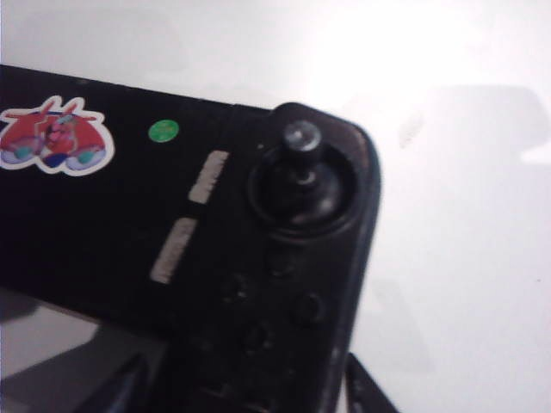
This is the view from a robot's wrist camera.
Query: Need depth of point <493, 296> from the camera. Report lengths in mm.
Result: Point <493, 296> sits about 122 millimetres away.
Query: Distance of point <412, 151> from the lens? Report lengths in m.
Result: That's 0.151 metres.
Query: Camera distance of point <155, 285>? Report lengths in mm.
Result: Roughly 104 millimetres.
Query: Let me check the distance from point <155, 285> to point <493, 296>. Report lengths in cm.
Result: Somewhere around 10.1 centimetres.
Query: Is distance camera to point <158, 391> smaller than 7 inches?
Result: Yes.
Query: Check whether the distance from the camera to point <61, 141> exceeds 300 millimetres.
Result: No.
